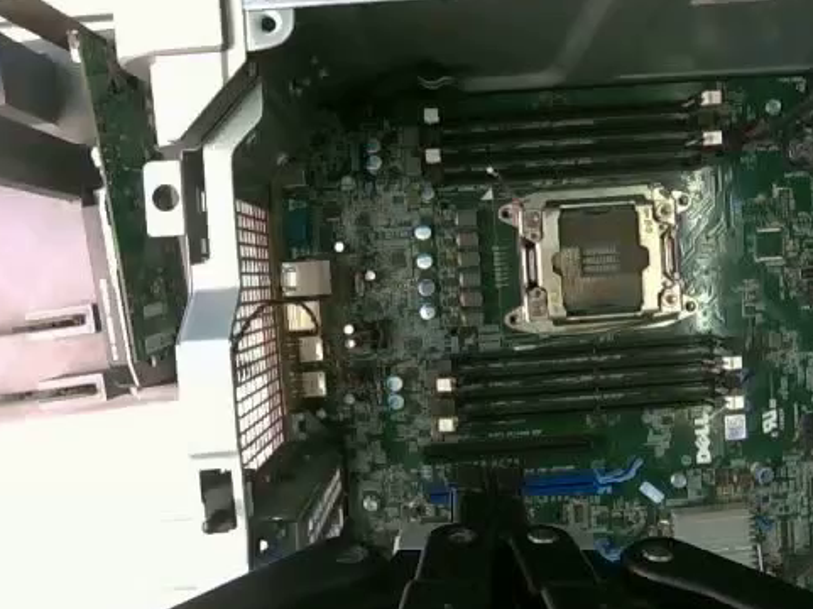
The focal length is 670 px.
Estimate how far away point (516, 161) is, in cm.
35.0
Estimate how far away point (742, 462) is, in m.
0.36
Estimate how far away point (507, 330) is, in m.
0.35
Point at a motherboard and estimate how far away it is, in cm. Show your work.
Position in the image: (595, 295)
Edges: (562, 90), (582, 532)
Span in the image = √((582 − 562)² + (532 − 90)²) = 442 px
Physical span ≈ 23.6 cm
Distance from the camera = focal length × physical span / span in the image = 670 × 23.6 / 442 = 35.8 cm
